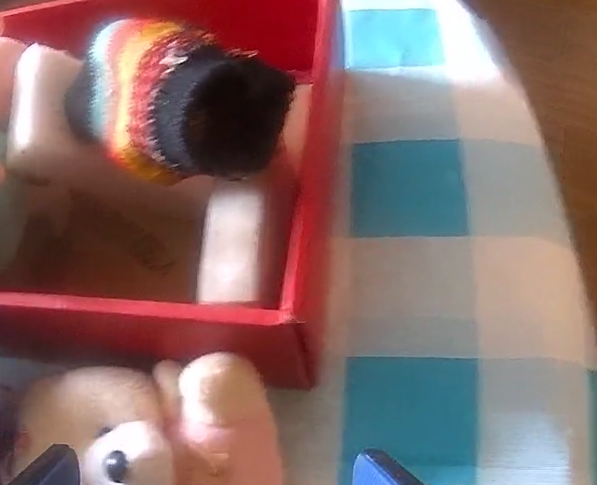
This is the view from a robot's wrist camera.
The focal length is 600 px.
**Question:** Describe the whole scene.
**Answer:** A red box stands on a table covered with a teal and white checked cloth, holding a colorful striped knitted item and some pale block-like objects. A soft toy in pale and pink tones lies in front of the box, near the gripper's dark blue tips. A brown wooden surface shows past the table's curved edge.

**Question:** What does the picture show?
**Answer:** A red open box with a striped knitted item and pale objects inside sits on a checked tablecloth, with a plush toy in front of it.

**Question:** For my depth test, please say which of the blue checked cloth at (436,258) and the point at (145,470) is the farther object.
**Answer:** blue checked cloth

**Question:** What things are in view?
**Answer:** A red box, a striped knitted item, pale block-like objects, a plush toy, a checked tablecloth and the gripper's tips.

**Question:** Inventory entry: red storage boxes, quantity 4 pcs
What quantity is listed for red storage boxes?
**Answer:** The listed quantity is 4 pcs.

